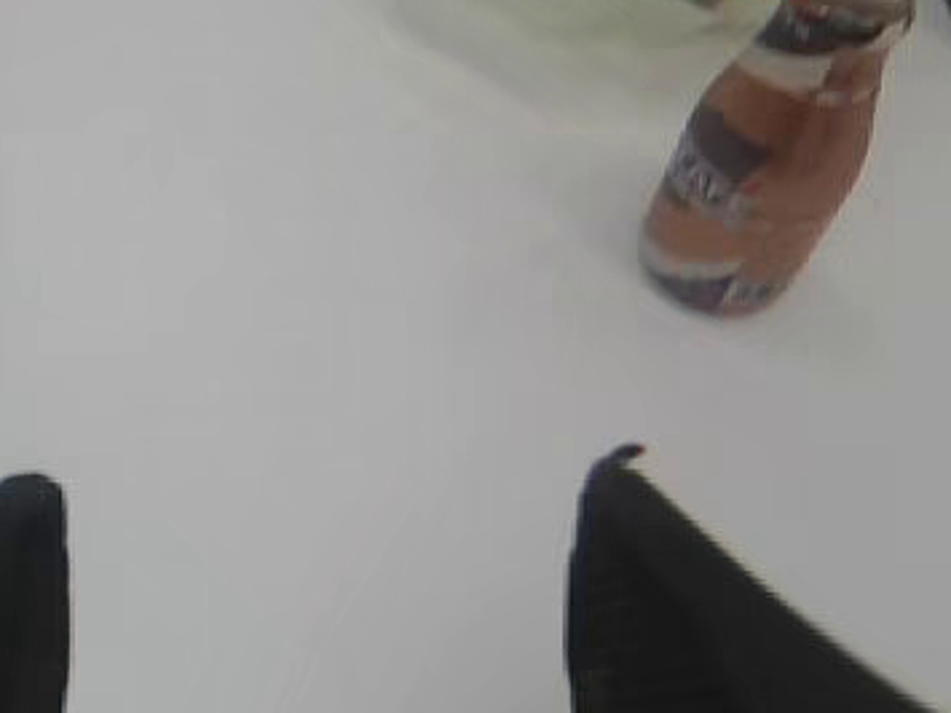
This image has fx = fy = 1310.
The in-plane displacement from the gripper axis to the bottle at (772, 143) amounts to 15.0 centimeters to the right and 5.8 centimeters down.
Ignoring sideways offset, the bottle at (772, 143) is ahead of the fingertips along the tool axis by 31.0 centimeters.
